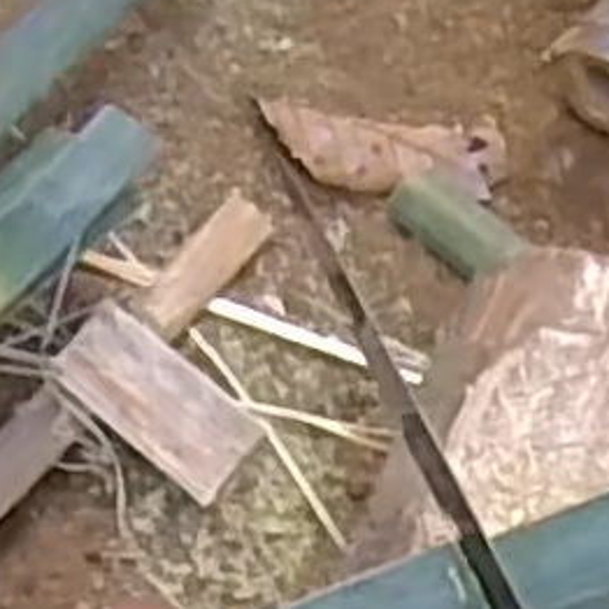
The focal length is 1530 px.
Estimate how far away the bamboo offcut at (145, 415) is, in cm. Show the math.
Edges: (75, 334), (237, 470)
Physical size ≈ 8.6 cm
Size in the image = √((237 - 75)² + (470 - 334)²) = 212 px
Distance from the camera = focal length · physical size / size in the image = 1530 · 8.6 / 212 = 62.1 cm
